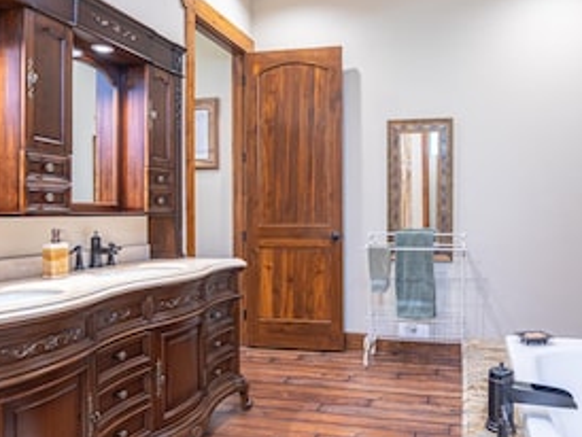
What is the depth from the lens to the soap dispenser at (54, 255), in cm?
205.1
